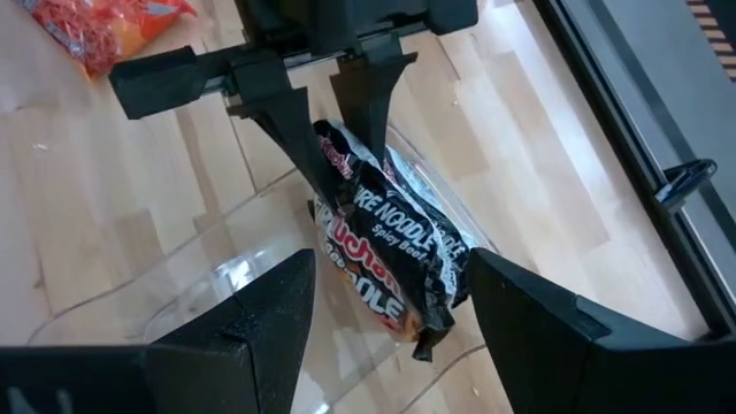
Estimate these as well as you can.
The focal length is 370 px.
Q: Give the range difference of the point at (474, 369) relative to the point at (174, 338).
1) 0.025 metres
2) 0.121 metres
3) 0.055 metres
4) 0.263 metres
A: 4
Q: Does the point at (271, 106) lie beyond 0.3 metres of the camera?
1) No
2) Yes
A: 1
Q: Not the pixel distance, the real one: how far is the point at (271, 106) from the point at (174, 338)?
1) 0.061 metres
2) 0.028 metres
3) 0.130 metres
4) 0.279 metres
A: 3
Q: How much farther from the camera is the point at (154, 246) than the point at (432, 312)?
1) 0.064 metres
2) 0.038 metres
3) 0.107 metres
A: 3
